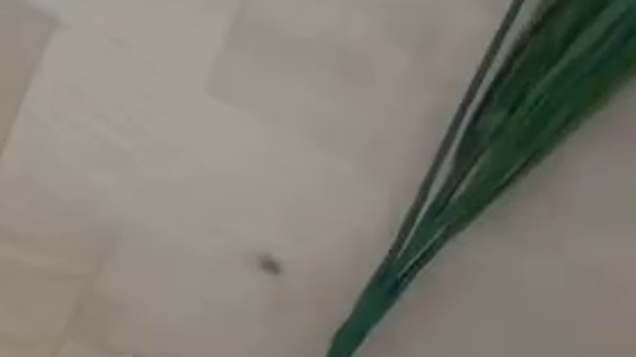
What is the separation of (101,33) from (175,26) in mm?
23

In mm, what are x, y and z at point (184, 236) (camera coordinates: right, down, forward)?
(-39, 17, 210)

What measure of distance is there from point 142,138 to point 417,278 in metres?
0.087

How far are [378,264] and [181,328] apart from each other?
0.193ft

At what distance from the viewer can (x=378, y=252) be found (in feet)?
0.663

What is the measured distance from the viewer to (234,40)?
0.694 ft

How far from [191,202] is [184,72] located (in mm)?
37

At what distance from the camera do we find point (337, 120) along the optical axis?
20.6 centimetres

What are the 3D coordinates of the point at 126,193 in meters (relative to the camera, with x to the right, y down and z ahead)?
(-0.056, 0.004, 0.214)

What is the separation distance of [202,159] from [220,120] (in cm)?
1.2

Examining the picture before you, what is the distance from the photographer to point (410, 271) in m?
0.190

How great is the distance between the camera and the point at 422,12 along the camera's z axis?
0.204m

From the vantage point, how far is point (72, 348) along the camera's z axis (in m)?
0.213

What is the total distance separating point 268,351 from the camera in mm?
205

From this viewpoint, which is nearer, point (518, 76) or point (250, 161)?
point (518, 76)

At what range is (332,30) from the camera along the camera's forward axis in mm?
208

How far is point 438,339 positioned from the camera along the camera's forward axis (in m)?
0.199

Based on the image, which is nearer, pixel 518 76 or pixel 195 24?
pixel 518 76

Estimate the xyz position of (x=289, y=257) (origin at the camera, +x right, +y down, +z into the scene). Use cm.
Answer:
(-0.8, 2.2, 20.5)

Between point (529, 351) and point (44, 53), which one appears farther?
point (44, 53)

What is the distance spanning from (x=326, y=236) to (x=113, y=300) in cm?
6.6
